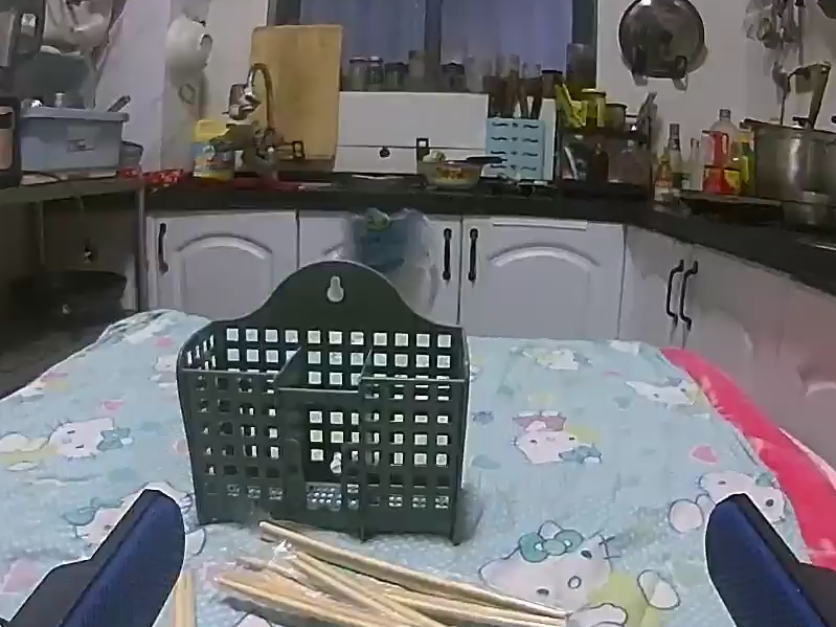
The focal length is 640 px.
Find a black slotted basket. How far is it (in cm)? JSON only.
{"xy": [326, 407], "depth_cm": 37.2}
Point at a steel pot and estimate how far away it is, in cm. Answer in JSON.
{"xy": [797, 161], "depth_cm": 112.6}
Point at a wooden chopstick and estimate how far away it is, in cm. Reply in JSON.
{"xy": [321, 549], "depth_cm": 35.9}
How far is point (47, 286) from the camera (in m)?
1.403
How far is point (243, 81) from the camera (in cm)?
202.5
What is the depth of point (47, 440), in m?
0.478
